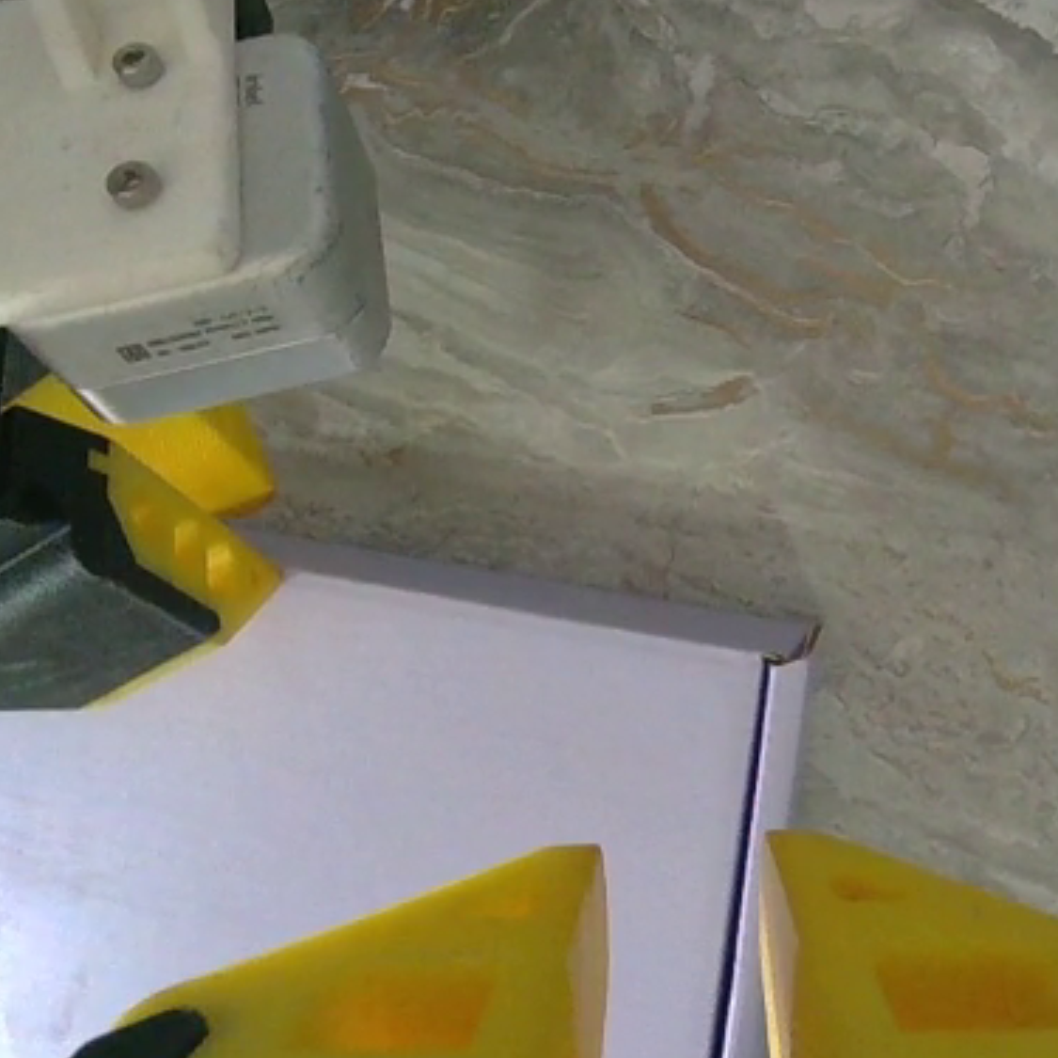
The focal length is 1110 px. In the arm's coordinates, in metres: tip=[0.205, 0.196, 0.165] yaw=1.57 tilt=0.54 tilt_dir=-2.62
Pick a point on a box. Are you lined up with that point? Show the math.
Box: pixel (416, 726)
Spot straight below the gripper: (880, 649)
Gap right in the picture ≈ -0.089 m
Gap up in the picture ≈ -0.011 m
Picture right, in the arm's axes = (cos(yaw), sin(yaw)) = (cos(1.57), sin(1.57)) = (0.001, 1.000)
Picture up, in the arm's axes = (-sin(yaw), cos(yaw)) = (-1.000, 0.001)
Move = gap right × picture right + gap up × picture up = -0.089 × (0.001, 1.000) + (-0.011) × (-1.000, 0.001) = (0.011, -0.089) m
Goal = tip + move = (0.205, 0.196) + (0.011, -0.089) = (0.216, 0.107) m
Length of the move = √(0.011² + (-0.089)²) = 0.090 m
Lined up (within 0.02 m)? 0.090 ≥ 0.02, so no
